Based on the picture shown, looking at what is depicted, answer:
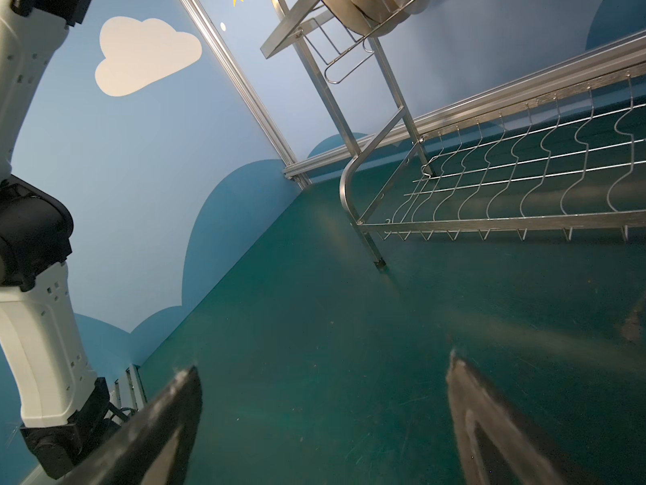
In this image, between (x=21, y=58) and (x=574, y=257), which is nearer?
(x=21, y=58)

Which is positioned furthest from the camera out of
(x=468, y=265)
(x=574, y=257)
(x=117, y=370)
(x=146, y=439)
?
(x=117, y=370)

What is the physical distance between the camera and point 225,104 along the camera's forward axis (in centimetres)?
84.7

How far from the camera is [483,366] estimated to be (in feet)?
0.866

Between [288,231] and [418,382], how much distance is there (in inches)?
22.03

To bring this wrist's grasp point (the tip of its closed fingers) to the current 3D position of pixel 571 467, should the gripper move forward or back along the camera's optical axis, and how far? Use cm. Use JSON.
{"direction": "back", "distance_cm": 3.7}

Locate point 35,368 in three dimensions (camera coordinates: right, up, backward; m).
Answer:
(-0.352, -0.143, -0.336)

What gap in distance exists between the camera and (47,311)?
1.048 feet

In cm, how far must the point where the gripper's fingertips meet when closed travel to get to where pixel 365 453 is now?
22.4

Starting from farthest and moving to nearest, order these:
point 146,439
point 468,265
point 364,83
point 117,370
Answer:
point 117,370, point 364,83, point 468,265, point 146,439

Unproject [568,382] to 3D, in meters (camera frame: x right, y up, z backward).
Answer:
(0.190, -0.101, -0.224)

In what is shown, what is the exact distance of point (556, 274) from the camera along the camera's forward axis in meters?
0.285

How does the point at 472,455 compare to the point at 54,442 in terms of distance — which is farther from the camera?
the point at 54,442

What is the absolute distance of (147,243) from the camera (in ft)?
2.379

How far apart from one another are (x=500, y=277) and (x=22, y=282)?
0.526m

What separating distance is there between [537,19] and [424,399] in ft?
1.742

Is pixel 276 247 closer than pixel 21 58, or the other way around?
pixel 21 58

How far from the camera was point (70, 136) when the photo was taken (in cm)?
61.6

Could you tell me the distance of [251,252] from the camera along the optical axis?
0.836 m

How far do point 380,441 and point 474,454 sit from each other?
0.707 feet

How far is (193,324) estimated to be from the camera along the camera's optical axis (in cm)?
68.6

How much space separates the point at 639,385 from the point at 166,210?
87.8cm

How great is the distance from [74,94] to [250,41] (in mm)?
466

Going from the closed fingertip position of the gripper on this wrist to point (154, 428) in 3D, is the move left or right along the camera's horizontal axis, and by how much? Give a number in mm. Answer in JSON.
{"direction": "left", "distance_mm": 39}

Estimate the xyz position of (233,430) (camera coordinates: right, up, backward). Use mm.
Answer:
(-120, -231, -377)

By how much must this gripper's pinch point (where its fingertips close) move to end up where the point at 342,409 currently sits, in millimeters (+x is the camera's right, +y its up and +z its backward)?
(24, -126, -214)

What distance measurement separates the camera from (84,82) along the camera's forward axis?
62.6cm
